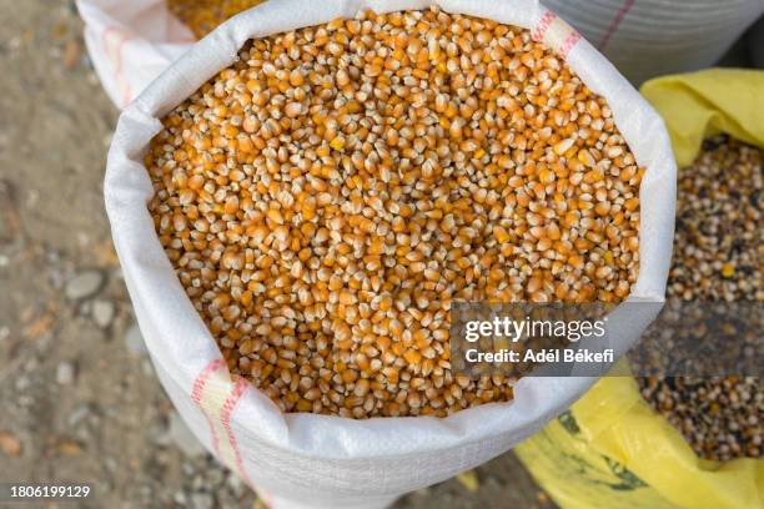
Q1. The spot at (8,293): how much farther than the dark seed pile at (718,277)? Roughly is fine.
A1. Approximately 15 cm

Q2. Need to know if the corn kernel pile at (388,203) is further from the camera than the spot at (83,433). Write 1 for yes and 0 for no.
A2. 0

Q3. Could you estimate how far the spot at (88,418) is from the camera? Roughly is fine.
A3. Approximately 110 cm

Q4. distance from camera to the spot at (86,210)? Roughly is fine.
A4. Approximately 116 cm

